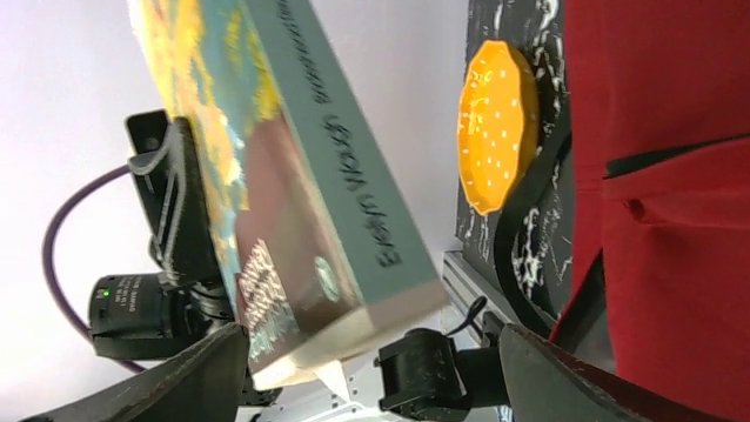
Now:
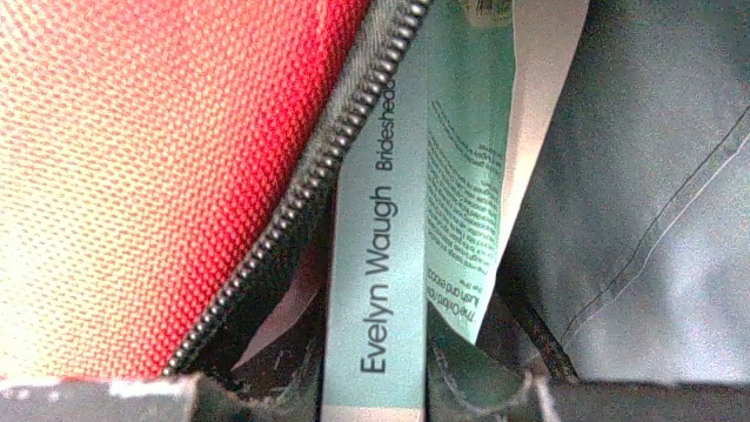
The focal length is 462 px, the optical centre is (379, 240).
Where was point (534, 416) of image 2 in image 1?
on the gripper
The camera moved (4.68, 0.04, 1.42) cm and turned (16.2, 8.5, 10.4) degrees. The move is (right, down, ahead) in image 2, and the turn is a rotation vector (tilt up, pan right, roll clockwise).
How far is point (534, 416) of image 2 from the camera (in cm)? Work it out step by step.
Match in image 1: it moves with the camera, so can't triangulate
Depth by eye ≈ 3.5 cm
